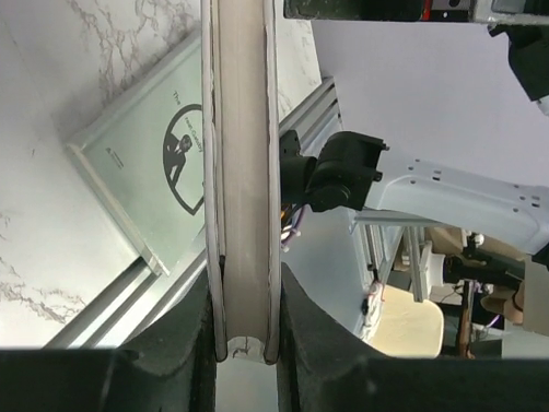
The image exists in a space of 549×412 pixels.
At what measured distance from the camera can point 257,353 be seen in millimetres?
117

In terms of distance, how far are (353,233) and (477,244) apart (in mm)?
663

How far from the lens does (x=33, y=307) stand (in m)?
0.294

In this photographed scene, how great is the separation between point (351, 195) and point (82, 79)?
30.7 centimetres

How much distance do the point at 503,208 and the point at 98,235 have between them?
0.403m

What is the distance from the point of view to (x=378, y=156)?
1.635 feet

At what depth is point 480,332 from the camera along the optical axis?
3303mm

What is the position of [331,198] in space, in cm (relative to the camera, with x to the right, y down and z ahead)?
(6.6, -0.9, 50.4)

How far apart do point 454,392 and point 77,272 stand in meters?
0.341

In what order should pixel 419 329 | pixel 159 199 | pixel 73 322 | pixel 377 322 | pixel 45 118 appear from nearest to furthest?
1. pixel 45 118
2. pixel 73 322
3. pixel 159 199
4. pixel 377 322
5. pixel 419 329

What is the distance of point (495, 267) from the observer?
1.398 meters

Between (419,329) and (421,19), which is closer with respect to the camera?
(421,19)

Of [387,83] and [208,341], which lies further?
[387,83]

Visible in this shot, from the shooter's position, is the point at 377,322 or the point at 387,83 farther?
the point at 377,322

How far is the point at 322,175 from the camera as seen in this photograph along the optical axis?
50.4cm

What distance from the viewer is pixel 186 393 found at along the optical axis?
0.257 feet

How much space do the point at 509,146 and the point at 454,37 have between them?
8.43 inches

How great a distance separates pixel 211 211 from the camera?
0.114 m

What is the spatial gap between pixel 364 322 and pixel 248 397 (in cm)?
49.5

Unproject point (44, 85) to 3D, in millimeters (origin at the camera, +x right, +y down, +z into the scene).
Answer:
(-166, -87, 299)

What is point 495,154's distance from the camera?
2.523 ft

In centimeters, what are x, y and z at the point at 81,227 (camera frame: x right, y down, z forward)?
(-15.2, 1.7, 32.9)

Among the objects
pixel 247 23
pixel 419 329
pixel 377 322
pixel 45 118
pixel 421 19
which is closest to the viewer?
pixel 247 23
